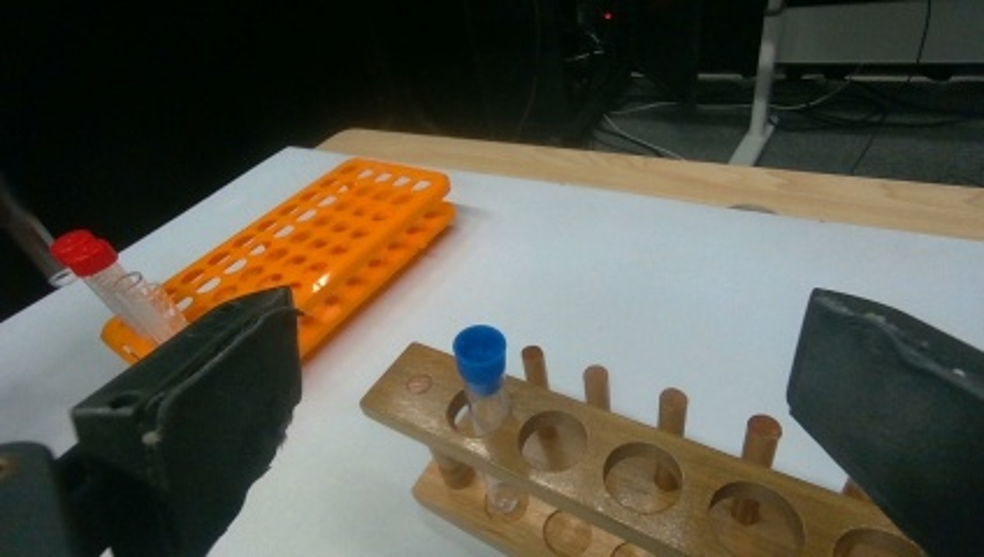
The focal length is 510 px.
Estimate the actual length of the blue cap @ [479, 342]. Answer in inches. Return JSON. -> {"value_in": 0.8}
For the red cap @ [84, 251] and the blue cap @ [479, 342], which is farther from the camera? Return JSON. -> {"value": "red cap"}
Find the real distance, not the image one, between the blue cap @ [479, 342] and the red cap @ [84, 251]. Answer in inches. Return JSON. -> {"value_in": 9.3}
Quick check: width of the blue cap @ [479, 342]? Answer in inches. Return JSON. -> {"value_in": 0.6}
